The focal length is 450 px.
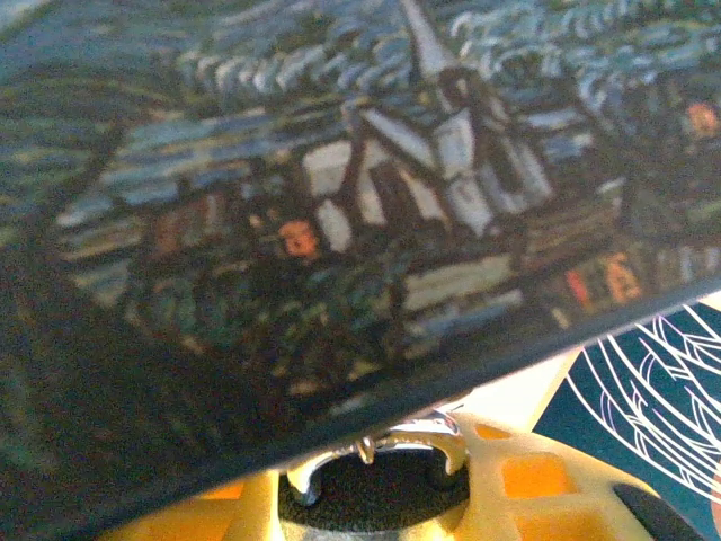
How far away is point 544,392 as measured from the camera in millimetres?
672

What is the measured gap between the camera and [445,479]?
67 millimetres

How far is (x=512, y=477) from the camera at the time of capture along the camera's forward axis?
0.070 m

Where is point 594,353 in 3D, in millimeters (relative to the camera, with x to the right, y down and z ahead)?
(337, 114, 632)

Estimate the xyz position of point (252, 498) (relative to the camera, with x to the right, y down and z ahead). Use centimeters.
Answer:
(-1.4, 3.1, 6.0)

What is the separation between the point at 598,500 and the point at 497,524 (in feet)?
0.052

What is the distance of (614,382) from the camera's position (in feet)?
2.023

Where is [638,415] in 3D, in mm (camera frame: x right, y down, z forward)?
(379, 193, 598)

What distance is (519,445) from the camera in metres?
0.075

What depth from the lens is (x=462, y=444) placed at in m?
0.074

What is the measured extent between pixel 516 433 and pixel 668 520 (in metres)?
0.027

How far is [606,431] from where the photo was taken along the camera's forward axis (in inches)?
24.52

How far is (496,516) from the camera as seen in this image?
2.21 inches

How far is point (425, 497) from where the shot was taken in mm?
66

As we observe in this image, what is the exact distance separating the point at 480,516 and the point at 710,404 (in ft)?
2.173
